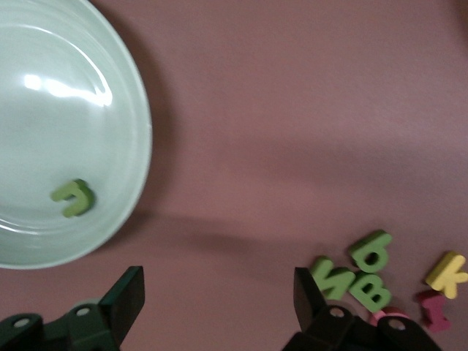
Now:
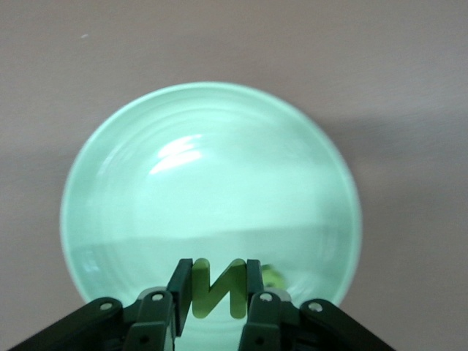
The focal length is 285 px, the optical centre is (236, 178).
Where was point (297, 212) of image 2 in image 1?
[113, 131]
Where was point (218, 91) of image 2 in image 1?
out of view
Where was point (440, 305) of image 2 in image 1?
[247, 256]
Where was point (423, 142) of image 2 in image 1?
[251, 87]
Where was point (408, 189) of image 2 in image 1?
[230, 133]
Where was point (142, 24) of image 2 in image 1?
out of view
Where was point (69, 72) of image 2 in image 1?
out of view
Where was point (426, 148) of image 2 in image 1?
[253, 94]
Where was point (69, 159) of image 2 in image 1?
out of view
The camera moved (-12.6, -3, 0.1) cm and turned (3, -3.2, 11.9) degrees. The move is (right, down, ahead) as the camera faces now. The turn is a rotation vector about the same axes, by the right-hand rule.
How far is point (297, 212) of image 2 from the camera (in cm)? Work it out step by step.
Match in image 1: (113, 131)
Lens distortion: small
Corrected for the turn = (113, 131) rotated by (-3, 3.2, -11.9) degrees = (127, 171)
Parallax in x = 127 - 297 = -170 px
Pixels from centre = 127 - 236 = -109 px
Depth = (focal length · move right - pixels from centre · move ahead) / parallax = (285 · (-12.6) - (-109) · 0.1) / (-170) = (-3591 - (-10.9)) / (-170) = -3580.1 / (-170) = 21.1 cm
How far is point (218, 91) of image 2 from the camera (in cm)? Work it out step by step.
Match in image 1: out of view, so can't triangulate
Depth ≈ 17.7 cm
